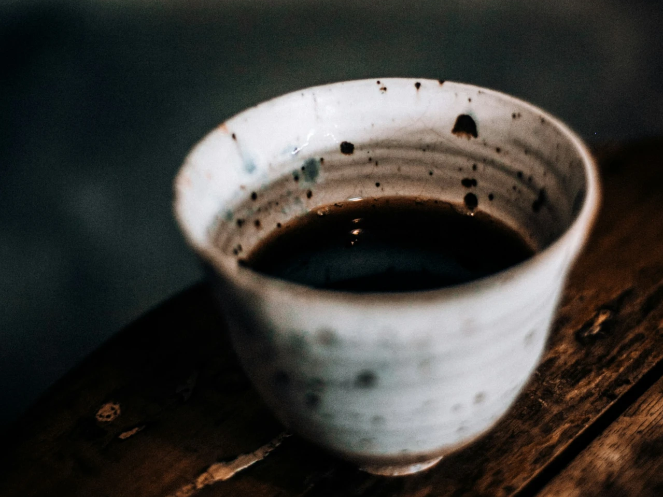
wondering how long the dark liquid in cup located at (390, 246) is 70 mm or so.
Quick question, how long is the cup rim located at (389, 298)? around 79 mm
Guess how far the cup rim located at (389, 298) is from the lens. Close to 152 mm.
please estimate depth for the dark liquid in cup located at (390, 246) Looks like 220 mm.
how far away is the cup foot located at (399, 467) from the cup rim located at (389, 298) It comes to 68 mm.
